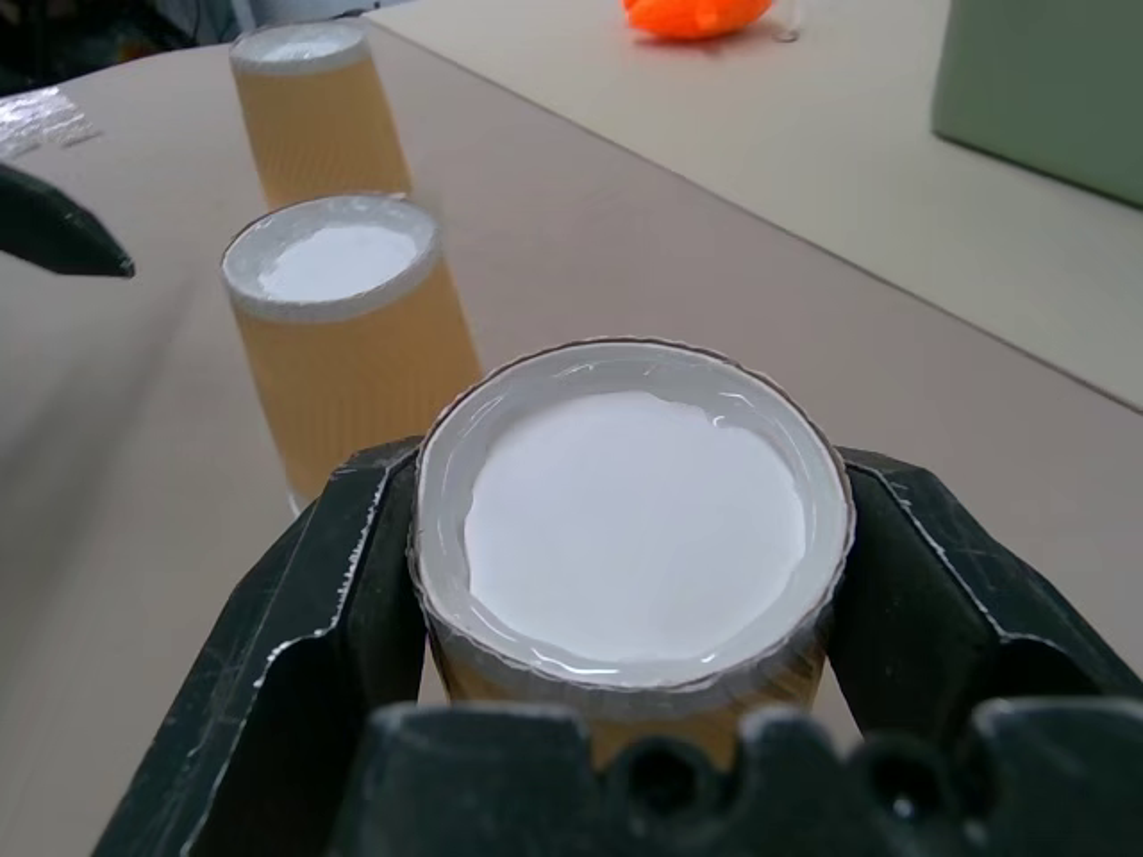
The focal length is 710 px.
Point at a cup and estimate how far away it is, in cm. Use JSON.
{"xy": [340, 284], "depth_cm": 17.4}
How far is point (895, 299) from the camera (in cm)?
30.0
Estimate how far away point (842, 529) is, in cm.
7.4
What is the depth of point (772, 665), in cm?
6.8
